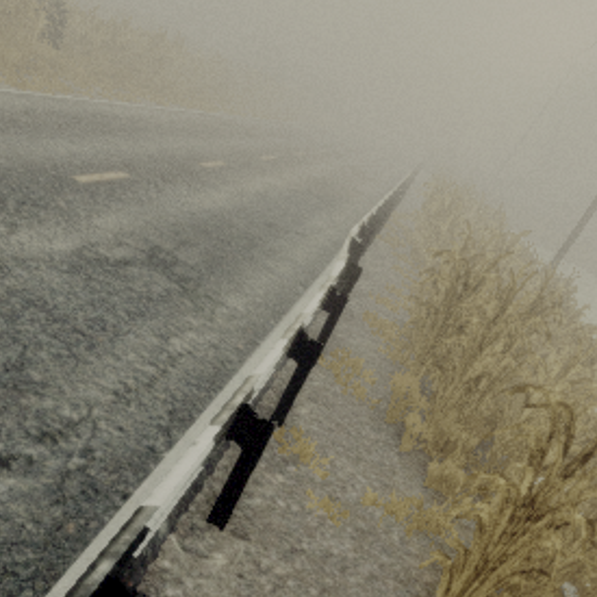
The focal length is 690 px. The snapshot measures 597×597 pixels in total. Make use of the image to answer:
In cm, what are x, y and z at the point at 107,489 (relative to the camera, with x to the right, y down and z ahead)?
(-122, 122, 424)

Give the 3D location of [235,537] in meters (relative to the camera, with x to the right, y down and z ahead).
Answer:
(-0.44, 1.67, 4.62)

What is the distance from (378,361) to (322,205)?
386 inches

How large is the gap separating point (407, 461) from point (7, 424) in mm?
4231

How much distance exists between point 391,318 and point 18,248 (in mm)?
7087

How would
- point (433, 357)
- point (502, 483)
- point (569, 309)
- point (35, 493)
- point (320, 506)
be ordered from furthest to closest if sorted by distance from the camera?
1. point (569, 309)
2. point (433, 357)
3. point (320, 506)
4. point (502, 483)
5. point (35, 493)

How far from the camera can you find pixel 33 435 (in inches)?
172

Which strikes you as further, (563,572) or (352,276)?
(352,276)

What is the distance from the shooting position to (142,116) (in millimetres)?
18979

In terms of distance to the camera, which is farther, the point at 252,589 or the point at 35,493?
the point at 252,589

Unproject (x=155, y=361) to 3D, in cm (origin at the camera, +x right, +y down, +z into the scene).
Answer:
(-129, 59, 620)

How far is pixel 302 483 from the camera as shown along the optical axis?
5771 millimetres

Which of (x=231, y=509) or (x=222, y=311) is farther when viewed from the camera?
(x=222, y=311)

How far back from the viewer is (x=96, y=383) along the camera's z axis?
5353mm

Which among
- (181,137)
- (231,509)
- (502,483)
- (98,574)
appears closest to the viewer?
(98,574)

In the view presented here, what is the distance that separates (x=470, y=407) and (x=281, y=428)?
307 centimetres

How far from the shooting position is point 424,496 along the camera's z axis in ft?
21.6

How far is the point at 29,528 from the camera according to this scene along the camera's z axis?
359 centimetres

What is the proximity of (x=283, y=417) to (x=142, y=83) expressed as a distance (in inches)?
871

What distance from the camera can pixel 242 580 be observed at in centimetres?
424

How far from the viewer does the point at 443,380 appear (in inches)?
316
